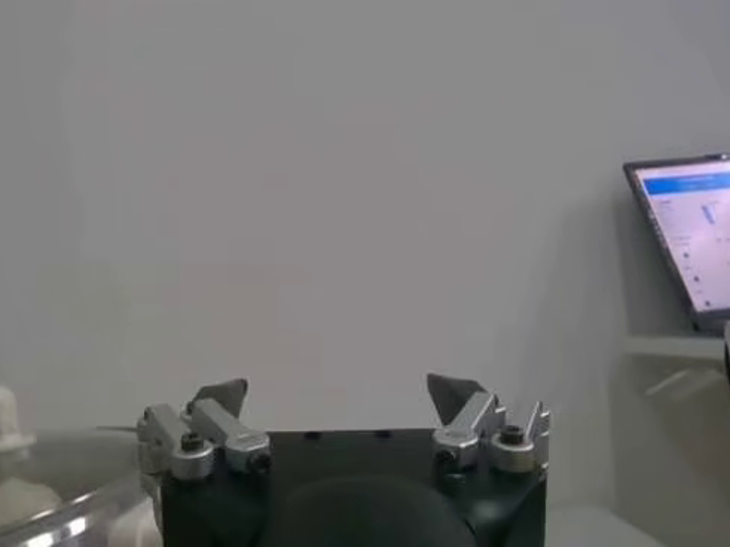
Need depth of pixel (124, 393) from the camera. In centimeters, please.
roughly 63.7 centimeters

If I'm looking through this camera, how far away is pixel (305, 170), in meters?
roughly 0.684 meters

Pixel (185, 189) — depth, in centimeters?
roughly 66.4 centimeters

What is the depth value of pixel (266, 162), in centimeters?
roughly 67.9 centimeters

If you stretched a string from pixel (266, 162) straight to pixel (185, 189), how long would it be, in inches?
roughly 4.7 inches

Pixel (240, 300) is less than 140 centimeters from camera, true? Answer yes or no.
yes

